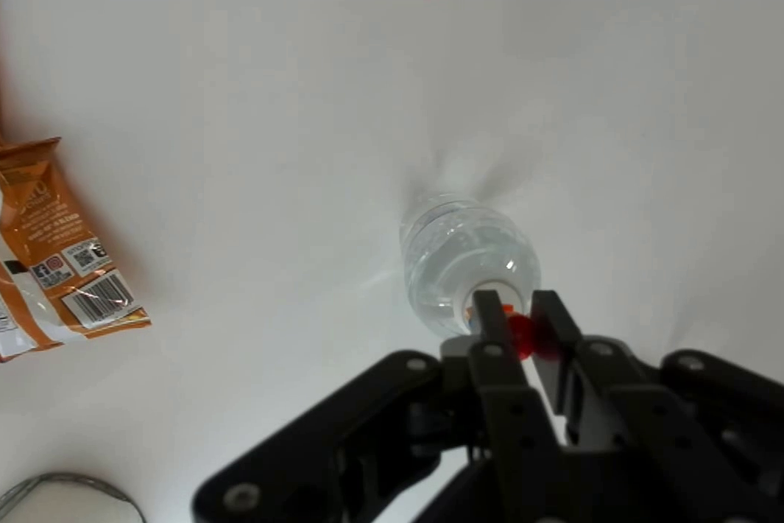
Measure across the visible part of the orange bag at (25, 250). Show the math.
True size ≈ 12.9 cm
Endpoints: (0, 149), (49, 346)
Size in pixels = √((49 - 0)² + (346 - 149)²) = 203 px
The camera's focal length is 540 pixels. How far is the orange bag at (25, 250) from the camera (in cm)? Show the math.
Distance = focal length × true size / size in pixels = 540 × 12.9 / 203 = 34.3 cm
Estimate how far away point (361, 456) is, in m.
0.098
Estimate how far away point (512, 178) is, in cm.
38.9
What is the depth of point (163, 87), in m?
0.364
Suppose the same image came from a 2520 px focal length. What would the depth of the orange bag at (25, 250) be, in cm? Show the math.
Distance = focal length × true size / size in pixels = 2520 × 12.9 / 203 = 160.1 cm
